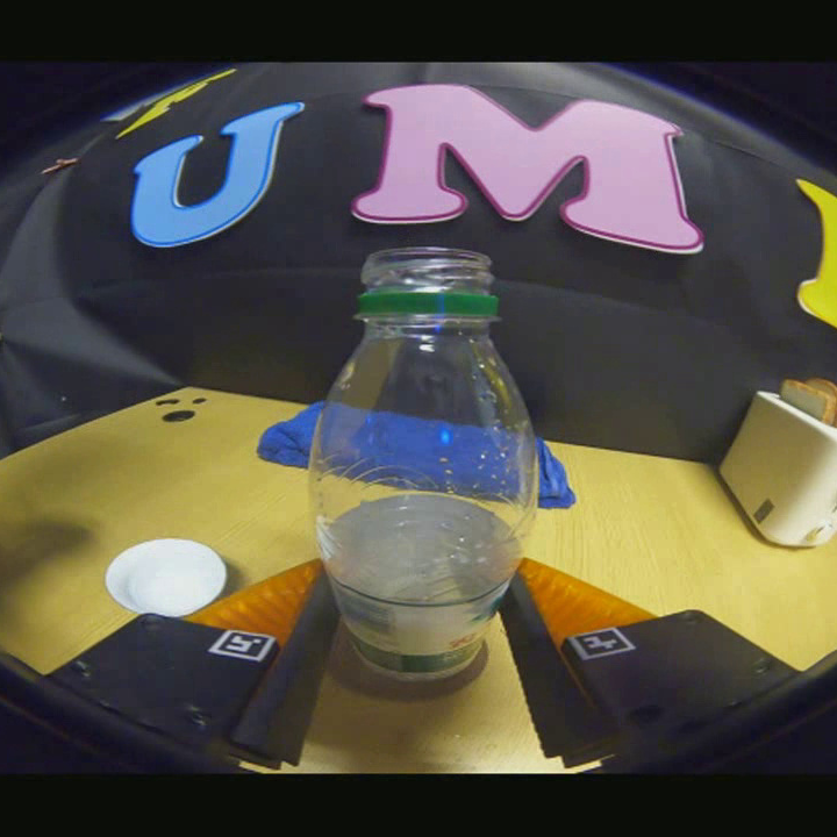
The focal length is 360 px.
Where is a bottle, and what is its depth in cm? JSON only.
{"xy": [423, 469], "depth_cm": 8.5}
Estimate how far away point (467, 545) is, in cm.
9.2
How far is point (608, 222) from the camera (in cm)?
26.8
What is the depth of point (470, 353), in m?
0.09
